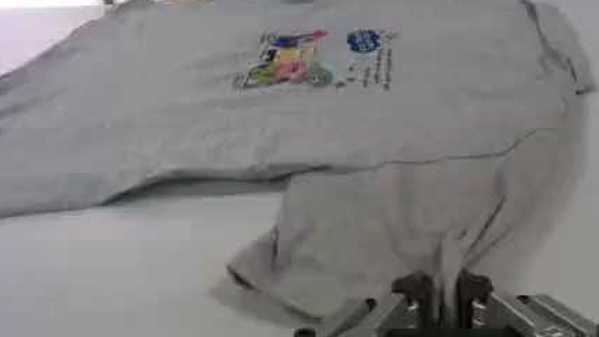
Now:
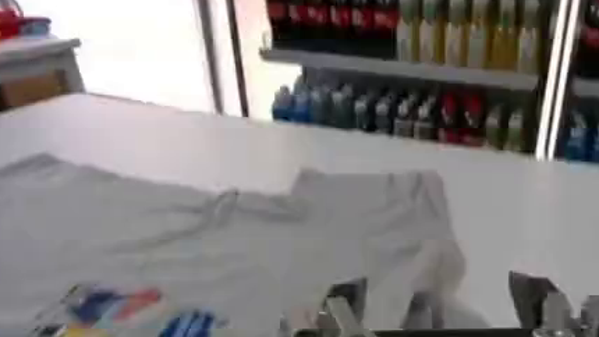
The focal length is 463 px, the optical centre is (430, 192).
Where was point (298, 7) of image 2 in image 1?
out of view
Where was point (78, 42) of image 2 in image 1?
out of view
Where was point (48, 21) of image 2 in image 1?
out of view
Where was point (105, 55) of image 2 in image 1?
out of view
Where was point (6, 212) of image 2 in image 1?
out of view
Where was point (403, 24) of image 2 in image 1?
out of view
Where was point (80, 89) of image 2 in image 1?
out of view
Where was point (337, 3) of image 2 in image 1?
out of view
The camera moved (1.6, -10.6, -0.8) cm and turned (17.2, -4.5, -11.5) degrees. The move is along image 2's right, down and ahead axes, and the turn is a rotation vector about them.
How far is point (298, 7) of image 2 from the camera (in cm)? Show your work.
Match in image 1: out of view, so can't triangulate
Depth ≈ 139.9 cm
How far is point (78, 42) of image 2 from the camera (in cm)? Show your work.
Match in image 1: out of view, so can't triangulate
Depth ≈ 123.5 cm
